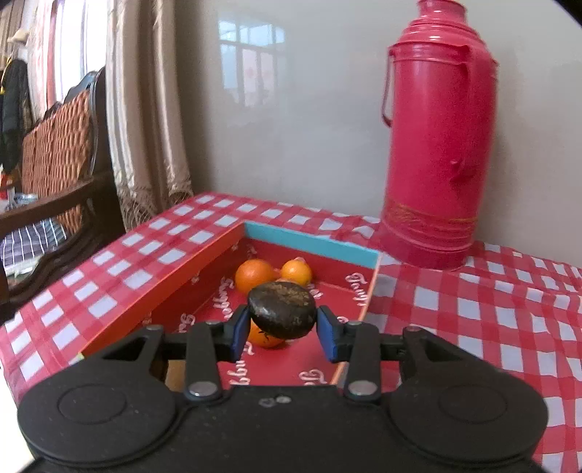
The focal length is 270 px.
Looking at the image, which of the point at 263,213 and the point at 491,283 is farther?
the point at 263,213

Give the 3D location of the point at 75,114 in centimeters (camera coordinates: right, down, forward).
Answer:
(-66.8, -42.3, 59.5)

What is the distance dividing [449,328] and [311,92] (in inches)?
17.20

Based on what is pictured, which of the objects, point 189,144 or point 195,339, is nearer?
point 195,339

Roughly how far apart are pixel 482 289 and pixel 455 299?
51mm

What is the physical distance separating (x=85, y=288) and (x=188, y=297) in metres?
0.183

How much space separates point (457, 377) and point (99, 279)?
1.326 ft

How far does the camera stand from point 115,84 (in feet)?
1.469

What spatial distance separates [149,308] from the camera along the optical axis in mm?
215

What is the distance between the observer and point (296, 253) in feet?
1.014

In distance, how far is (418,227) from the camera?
1.020 feet

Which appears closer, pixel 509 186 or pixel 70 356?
pixel 70 356

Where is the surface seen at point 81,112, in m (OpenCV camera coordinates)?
(-0.613, -0.407, 0.572)

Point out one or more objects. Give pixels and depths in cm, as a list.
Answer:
- dark brown round fruit (282, 309): 12.1 cm
- red cardboard box (312, 245): 29.6 cm
- tall red thermos (436, 145): 25.3 cm

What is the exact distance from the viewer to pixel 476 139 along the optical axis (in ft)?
0.671

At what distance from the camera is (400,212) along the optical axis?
0.327m

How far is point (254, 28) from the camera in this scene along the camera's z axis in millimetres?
410

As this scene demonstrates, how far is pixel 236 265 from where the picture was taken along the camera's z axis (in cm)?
32.6
